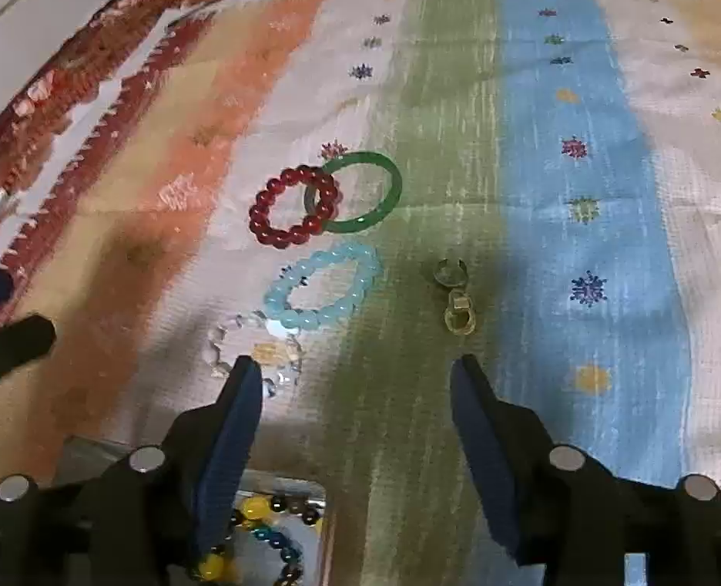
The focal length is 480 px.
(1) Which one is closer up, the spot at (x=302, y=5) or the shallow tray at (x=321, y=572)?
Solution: shallow tray at (x=321, y=572)
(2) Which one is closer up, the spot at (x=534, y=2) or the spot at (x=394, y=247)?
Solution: spot at (x=394, y=247)
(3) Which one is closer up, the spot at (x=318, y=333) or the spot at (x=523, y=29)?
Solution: spot at (x=318, y=333)
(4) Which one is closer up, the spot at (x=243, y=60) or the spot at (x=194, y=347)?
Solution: spot at (x=194, y=347)
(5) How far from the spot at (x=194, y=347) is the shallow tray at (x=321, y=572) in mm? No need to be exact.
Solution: 182
